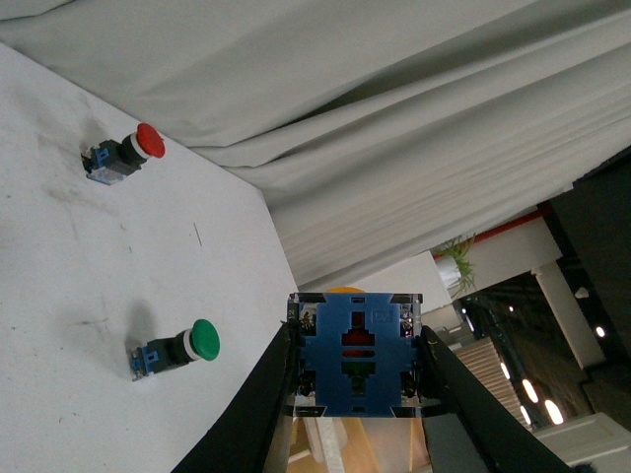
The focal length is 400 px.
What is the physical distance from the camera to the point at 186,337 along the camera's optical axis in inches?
13.49

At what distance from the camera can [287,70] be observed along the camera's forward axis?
1.668 ft

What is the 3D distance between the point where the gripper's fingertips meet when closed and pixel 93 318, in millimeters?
308

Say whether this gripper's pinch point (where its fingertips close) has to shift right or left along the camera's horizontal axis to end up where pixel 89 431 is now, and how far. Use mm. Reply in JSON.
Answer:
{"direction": "left", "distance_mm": 177}

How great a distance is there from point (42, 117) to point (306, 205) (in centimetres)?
64.6

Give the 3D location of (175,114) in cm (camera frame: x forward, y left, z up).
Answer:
(52.9, 18.9, 17.2)

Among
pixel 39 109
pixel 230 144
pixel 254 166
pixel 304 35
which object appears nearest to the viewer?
pixel 39 109

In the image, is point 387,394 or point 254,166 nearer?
point 387,394

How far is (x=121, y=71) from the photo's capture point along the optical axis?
42.4cm

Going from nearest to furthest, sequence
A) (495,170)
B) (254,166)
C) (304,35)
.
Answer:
1. (304,35)
2. (254,166)
3. (495,170)

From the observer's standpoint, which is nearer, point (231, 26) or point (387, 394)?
point (387, 394)

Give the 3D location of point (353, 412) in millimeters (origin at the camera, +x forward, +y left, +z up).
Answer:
(91, -9, -39)

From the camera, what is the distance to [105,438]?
299 millimetres

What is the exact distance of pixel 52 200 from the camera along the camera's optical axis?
1.130 feet

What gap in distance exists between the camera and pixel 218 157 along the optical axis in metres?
0.69

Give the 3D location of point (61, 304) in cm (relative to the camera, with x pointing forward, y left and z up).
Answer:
(31.0, 20.2, -5.0)

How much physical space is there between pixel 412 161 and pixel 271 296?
0.45 m

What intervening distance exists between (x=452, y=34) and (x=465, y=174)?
2.121 feet

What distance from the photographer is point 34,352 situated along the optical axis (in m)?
0.28

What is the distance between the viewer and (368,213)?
1118mm

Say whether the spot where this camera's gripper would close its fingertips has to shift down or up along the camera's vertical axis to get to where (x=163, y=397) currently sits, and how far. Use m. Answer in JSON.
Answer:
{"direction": "down", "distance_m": 0.127}

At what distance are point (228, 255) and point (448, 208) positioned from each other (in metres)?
1.14

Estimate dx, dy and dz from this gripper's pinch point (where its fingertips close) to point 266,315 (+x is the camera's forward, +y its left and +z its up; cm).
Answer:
(59.1, 9.5, -10.9)

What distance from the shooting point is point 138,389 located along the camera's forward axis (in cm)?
34.8

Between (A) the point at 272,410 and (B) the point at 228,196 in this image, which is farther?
(B) the point at 228,196

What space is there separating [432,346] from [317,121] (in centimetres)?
60.9

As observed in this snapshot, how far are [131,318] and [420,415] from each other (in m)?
0.35
